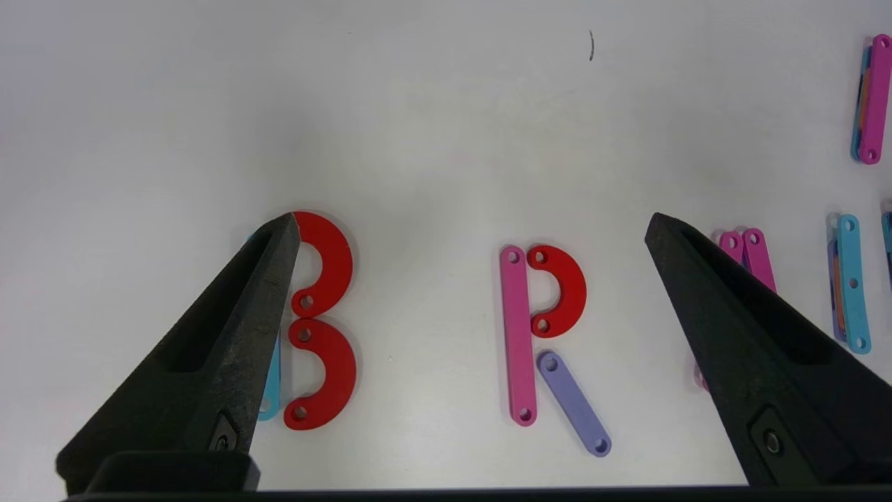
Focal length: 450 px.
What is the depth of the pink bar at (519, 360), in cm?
32.8
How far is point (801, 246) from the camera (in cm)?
39.1
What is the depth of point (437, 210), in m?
0.334
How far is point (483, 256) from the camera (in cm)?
33.6
